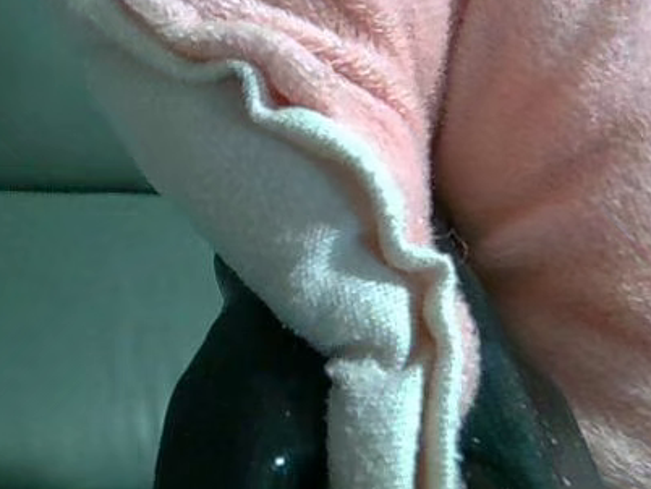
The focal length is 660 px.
- depth of pixel (580, 229): 80 millimetres
- pixel (378, 156) / pixel (593, 55) distance: 35 millimetres
- camera-to-pixel (378, 156) distance: 62 millimetres
- spatial distance pixel (413, 89) to pixel (370, 97): 8 millimetres
